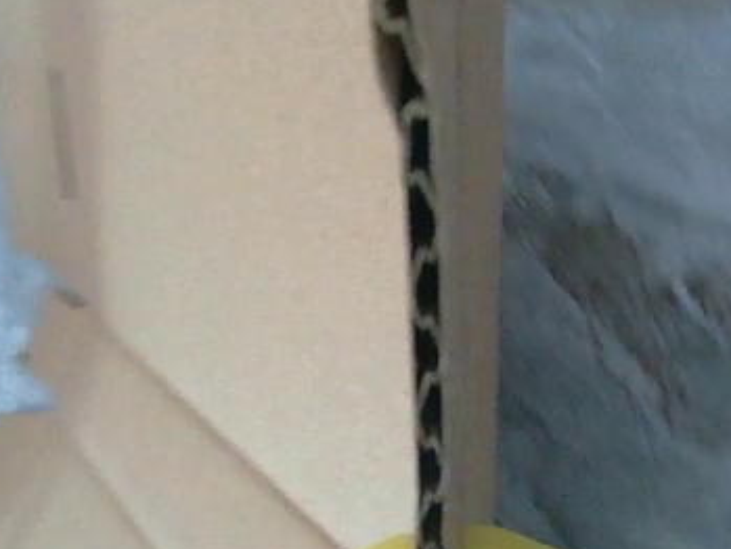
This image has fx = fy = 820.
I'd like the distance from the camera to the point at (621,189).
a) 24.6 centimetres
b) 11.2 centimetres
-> a) 24.6 centimetres
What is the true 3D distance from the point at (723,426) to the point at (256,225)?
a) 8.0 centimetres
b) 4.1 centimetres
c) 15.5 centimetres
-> c) 15.5 centimetres
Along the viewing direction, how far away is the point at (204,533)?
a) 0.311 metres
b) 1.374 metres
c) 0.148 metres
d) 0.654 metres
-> a) 0.311 metres
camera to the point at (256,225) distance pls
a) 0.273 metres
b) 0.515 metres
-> a) 0.273 metres
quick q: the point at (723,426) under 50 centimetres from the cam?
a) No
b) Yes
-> b) Yes
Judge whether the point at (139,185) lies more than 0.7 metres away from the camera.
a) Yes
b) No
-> b) No
